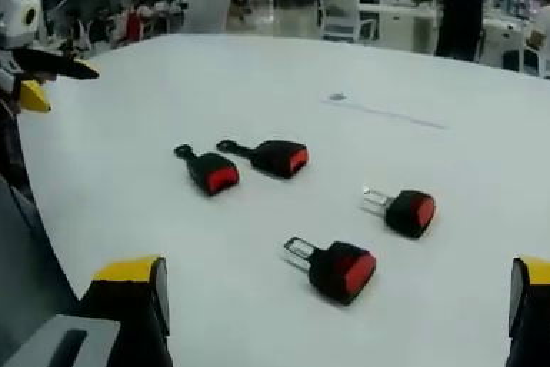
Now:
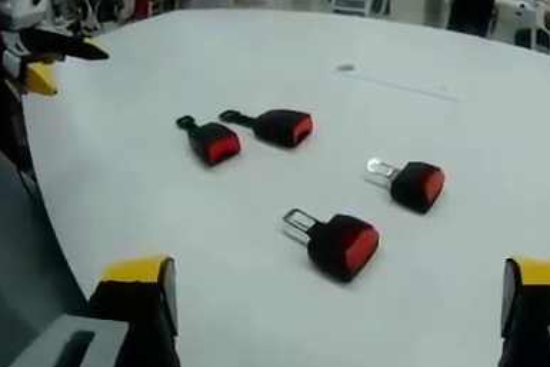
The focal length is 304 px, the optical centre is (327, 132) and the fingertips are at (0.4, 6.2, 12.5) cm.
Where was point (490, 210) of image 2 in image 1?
[481, 233]
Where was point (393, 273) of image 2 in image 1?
[389, 296]
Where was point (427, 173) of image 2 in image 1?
[419, 201]
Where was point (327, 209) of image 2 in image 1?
[325, 237]
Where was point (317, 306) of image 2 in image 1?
[315, 330]
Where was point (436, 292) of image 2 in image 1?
[431, 312]
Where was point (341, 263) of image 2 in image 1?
[340, 287]
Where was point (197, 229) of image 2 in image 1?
[198, 256]
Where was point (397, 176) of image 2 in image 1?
[391, 204]
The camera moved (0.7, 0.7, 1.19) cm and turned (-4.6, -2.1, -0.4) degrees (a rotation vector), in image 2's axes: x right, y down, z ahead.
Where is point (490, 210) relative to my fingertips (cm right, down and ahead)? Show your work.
Same point in image 1: (481, 233)
Lens distortion: too large to triangulate
Depth by eye ≈ 29.0 cm
Right of the camera ≈ 17.8 cm
Down from the camera ≈ 8.6 cm
From the fingertips = (right, down, depth) − fingertips = (17.8, 8.6, 29.0) − (0.4, 6.2, 12.5) = (17.4, 2.4, 16.5) cm
Between the fingers? no
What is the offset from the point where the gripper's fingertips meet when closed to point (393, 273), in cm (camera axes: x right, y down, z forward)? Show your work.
Same point in image 1: (389, 296)
Lens distortion: too large to triangulate
Depth by eye ≈ 23.5 cm
Right of the camera ≈ 5.6 cm
Down from the camera ≈ 12.1 cm
From the fingertips = (right, down, depth) − fingertips = (5.6, 12.1, 23.5) − (0.4, 6.2, 12.5) = (5.2, 5.9, 11.0) cm
Between the fingers? no
